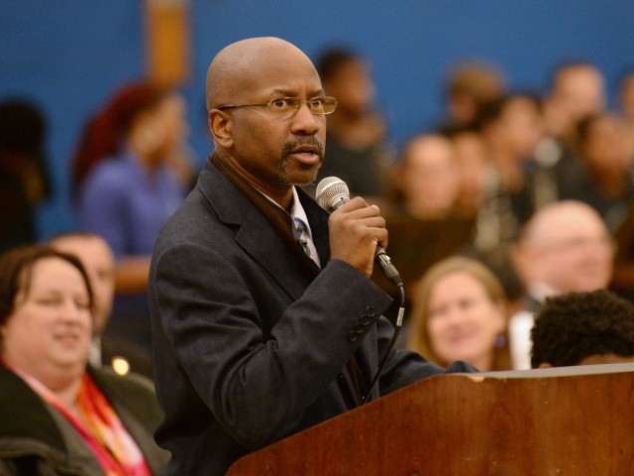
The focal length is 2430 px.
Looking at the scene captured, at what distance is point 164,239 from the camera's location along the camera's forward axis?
386 cm

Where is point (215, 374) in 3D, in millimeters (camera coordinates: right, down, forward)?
(-148, 198, 3544)

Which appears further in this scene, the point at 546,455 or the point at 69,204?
the point at 69,204

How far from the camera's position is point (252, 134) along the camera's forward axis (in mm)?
3930

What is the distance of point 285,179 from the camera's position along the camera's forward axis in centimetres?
391

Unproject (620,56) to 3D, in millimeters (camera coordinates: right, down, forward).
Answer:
(2671, -1599, 21381)

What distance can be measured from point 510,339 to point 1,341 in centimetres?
235

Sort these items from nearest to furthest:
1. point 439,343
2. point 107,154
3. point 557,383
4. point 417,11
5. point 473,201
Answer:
1. point 557,383
2. point 439,343
3. point 107,154
4. point 473,201
5. point 417,11

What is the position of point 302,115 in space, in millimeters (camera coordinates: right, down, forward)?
(-23, -196, 3895)

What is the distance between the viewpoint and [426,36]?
19.2 metres

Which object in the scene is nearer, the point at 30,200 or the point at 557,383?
the point at 557,383

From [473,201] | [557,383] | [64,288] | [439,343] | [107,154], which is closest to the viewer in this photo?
[557,383]

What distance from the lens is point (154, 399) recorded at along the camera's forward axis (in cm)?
704

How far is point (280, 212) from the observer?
3.98 meters

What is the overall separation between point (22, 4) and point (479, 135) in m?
3.08

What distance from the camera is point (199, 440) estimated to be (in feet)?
12.5

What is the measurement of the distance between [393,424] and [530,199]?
1105 centimetres

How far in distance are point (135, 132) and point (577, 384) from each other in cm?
809

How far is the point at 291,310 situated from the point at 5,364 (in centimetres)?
303

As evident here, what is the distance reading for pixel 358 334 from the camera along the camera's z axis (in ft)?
12.0

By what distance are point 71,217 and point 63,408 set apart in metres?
9.36

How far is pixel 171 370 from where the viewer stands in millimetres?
3860

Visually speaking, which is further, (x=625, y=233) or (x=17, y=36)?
(x=17, y=36)
